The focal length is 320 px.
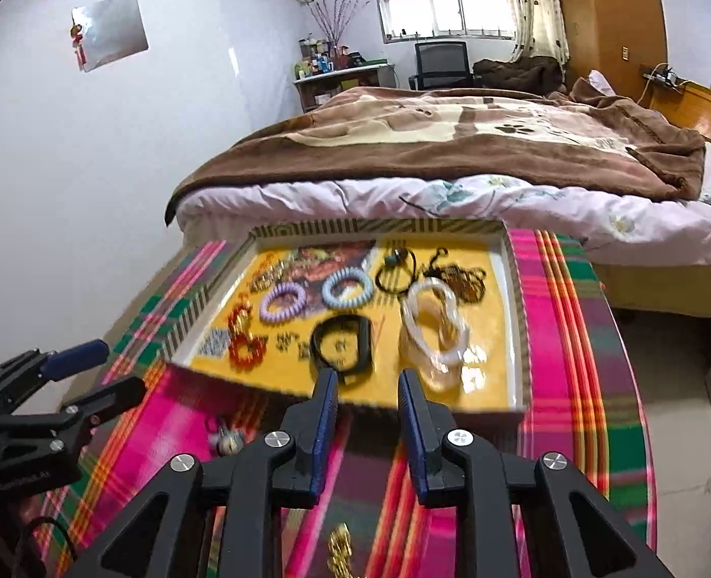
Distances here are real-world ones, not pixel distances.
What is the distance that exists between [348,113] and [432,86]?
154.2 cm

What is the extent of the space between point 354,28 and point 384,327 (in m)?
2.932

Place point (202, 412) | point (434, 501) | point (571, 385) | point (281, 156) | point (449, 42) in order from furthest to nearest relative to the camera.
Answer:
point (449, 42) → point (281, 156) → point (202, 412) → point (571, 385) → point (434, 501)

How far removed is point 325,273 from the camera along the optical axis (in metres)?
0.357

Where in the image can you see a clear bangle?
(436, 324)

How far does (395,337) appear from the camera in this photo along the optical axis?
270 millimetres

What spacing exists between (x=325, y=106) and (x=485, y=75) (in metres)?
1.316

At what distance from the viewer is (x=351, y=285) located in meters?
0.331

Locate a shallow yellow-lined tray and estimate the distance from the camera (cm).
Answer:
(516, 314), 24.3 cm

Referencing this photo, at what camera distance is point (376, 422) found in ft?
0.712

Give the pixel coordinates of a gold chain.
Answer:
(347, 565)

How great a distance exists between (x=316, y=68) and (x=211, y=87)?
1109 mm

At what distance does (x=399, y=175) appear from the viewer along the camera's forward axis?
66.3 centimetres

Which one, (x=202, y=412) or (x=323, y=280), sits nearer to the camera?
(x=202, y=412)

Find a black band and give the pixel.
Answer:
(342, 347)

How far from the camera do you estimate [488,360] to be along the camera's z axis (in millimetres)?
235

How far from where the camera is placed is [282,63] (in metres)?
1.995

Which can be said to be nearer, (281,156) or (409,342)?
(409,342)

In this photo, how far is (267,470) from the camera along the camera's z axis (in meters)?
0.066

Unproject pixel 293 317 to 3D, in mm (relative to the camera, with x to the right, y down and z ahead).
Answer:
(-62, 28, 310)

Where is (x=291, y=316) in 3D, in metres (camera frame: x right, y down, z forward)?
(-0.064, 0.027, 0.308)
